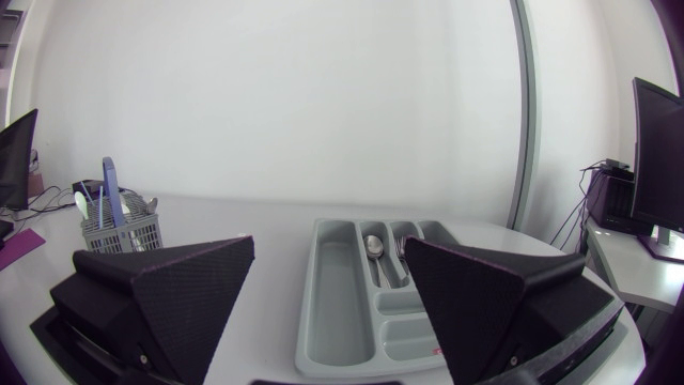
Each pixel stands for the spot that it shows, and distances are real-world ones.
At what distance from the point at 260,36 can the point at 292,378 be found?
35.32 inches

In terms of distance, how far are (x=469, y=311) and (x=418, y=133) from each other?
2.533 feet

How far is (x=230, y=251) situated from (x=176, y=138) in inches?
36.21

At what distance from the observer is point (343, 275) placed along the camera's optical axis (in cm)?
40.9

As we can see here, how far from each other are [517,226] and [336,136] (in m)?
0.652

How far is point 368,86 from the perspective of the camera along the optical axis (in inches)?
29.12

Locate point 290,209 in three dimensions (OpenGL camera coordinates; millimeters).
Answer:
(-133, -91, -756)

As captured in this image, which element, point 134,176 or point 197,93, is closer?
point 197,93

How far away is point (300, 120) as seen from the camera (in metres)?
0.770

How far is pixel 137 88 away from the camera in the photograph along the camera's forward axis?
74.7 cm

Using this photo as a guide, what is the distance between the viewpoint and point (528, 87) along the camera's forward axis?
0.485 m

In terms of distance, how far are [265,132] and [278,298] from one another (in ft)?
1.898

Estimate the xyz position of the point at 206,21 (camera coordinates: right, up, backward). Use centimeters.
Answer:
(-47.7, 60.3, -69.0)

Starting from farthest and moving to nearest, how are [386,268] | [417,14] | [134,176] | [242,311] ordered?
[134,176], [417,14], [386,268], [242,311]

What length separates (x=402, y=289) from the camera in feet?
0.979

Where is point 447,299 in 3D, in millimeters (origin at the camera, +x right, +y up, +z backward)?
(43, -44, -75)

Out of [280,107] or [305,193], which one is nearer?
[280,107]

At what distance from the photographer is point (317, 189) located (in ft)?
2.687

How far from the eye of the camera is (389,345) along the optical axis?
0.788 ft

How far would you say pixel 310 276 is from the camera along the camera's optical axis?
1.065 ft

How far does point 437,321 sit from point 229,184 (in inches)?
33.60

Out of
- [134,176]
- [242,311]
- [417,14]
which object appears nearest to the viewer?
[242,311]

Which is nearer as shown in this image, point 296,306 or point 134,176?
point 296,306
